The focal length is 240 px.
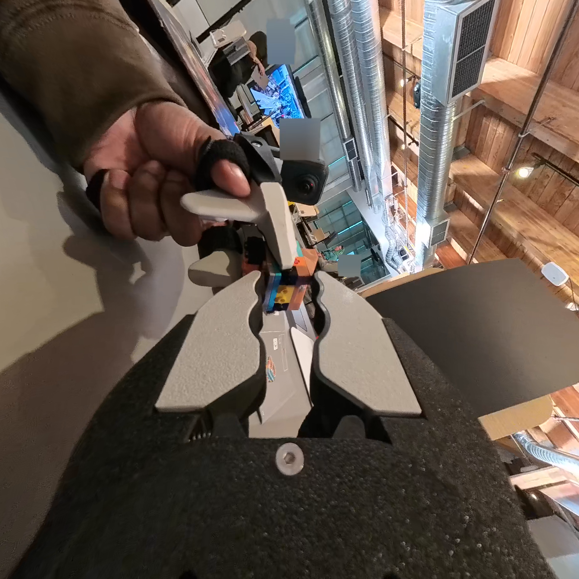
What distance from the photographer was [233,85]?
3.238 metres

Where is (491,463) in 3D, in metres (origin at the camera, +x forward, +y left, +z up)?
(0.054, -0.045, -0.039)

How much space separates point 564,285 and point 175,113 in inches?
178.60

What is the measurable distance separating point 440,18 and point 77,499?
10.605 ft

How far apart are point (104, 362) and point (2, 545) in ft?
0.250

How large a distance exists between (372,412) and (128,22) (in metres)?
0.277

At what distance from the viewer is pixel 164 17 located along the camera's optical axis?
356mm

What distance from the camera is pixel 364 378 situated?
71mm

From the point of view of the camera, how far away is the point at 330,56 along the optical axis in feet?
15.998

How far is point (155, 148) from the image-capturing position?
17.3 centimetres

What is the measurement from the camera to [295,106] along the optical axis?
4.732 meters

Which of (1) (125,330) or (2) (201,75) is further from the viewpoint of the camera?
(2) (201,75)

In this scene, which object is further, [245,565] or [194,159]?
[194,159]

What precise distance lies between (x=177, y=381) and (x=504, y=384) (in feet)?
1.933

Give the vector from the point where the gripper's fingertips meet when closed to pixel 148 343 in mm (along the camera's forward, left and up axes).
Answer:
(34, 103, -48)

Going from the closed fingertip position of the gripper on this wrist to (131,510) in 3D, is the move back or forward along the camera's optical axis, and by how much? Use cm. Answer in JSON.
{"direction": "back", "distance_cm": 10.2}

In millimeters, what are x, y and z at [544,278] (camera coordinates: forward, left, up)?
(3348, -3514, 152)

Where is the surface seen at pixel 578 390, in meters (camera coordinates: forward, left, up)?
(3.647, -4.335, -1.510)

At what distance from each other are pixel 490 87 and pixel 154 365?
382.0 centimetres

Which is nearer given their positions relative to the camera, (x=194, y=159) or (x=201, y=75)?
(x=194, y=159)

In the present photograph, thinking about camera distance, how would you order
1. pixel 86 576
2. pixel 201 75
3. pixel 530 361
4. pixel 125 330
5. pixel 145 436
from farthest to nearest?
pixel 530 361, pixel 201 75, pixel 125 330, pixel 145 436, pixel 86 576

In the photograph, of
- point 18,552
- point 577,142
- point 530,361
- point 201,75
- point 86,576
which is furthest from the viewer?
point 577,142

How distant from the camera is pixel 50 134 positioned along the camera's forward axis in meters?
0.184

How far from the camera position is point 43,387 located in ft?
0.378

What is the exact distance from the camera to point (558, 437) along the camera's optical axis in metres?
4.307

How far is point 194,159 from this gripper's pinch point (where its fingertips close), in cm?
11.0

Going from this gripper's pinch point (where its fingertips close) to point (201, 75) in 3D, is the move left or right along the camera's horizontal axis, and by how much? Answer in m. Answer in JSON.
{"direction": "left", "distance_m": 0.155}
